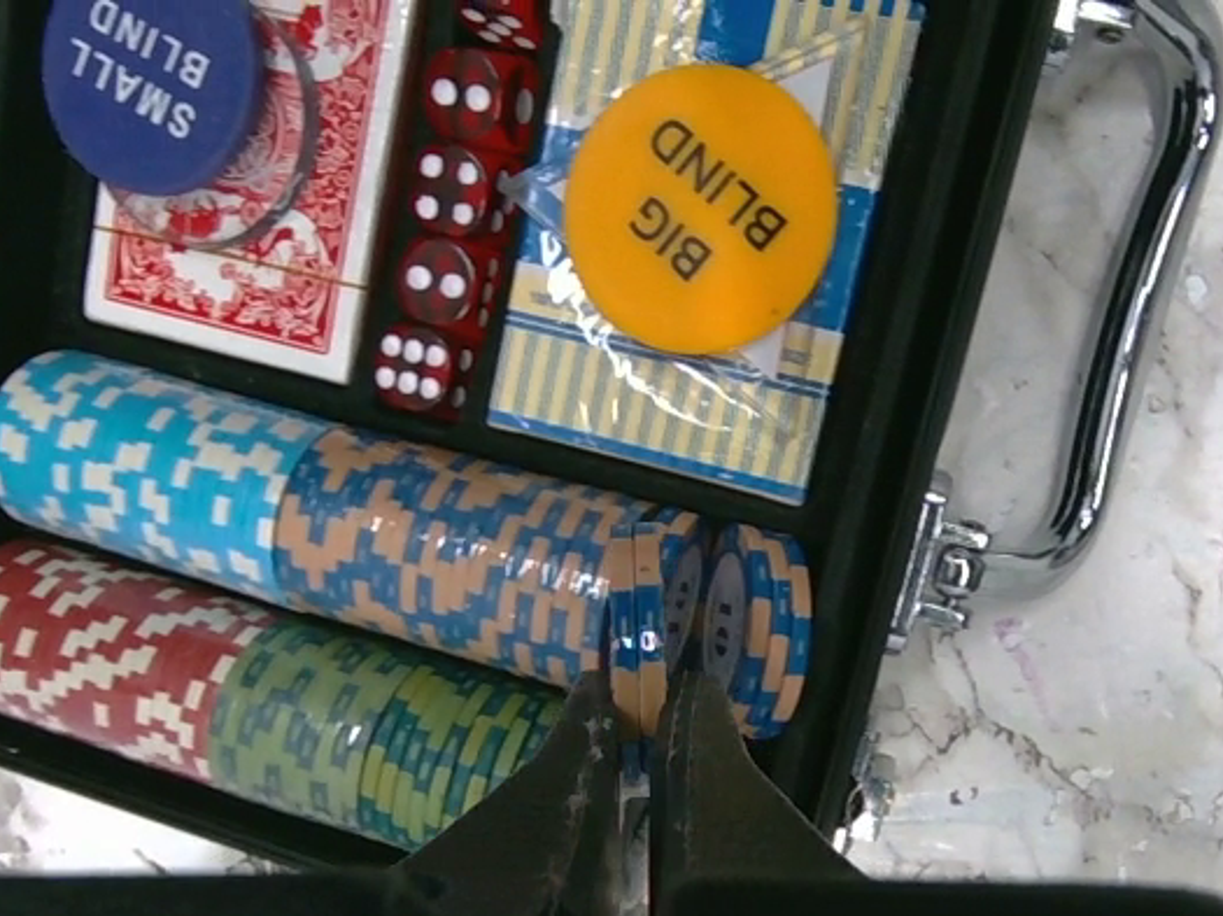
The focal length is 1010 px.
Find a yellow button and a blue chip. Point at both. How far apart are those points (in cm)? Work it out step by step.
Yellow button: pixel (700, 187), depth ≈ 17.4 cm
Blue chip: pixel (150, 59), depth ≈ 19.6 cm
Offset in the image plane ≈ 11.3 cm
Depth offset = 19.6 − 17.4 = 2.2 cm
Straight-line distance = √(offset in the image plane² + depth offset²) = √(11.3² + 2.2²) = 11.5 cm
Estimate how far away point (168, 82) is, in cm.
19.6
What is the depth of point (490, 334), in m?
0.20
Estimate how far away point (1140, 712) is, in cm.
21.0
